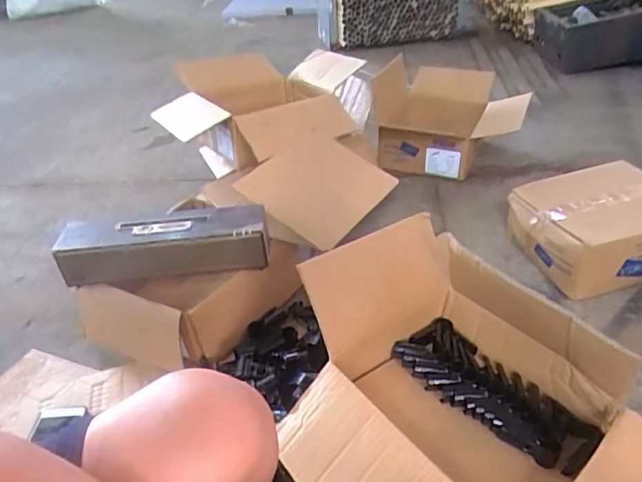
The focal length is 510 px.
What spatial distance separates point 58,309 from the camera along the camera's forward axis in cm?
116.8

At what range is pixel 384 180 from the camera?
47.33 inches

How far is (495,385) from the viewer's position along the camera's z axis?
74.7 cm

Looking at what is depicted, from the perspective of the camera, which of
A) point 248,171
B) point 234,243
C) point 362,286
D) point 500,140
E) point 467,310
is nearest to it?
point 362,286

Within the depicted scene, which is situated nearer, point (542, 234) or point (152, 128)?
point (542, 234)

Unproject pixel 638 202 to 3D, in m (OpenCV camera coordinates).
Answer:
(0.729, -0.089, 1.124)

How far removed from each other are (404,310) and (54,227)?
1172 millimetres

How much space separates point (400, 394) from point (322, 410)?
16.6 cm

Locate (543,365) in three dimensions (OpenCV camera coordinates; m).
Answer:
(0.341, 0.191, 0.759)

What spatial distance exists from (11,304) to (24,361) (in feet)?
0.889

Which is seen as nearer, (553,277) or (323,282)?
(323,282)

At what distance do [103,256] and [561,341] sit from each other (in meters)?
0.805

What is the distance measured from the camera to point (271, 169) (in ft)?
4.128

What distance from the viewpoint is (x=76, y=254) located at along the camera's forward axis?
0.981 meters

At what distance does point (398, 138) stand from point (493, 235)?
1.329ft

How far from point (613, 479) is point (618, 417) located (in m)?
0.110

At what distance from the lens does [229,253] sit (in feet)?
3.174

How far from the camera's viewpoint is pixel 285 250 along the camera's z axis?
41.41 inches

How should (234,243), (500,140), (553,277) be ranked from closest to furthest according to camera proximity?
(234,243) → (553,277) → (500,140)

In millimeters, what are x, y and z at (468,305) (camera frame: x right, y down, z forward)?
(244, 106, 824)

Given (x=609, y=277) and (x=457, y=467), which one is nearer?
(x=457, y=467)

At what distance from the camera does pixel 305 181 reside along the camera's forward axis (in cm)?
127.1

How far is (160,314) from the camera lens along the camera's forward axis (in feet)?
3.061
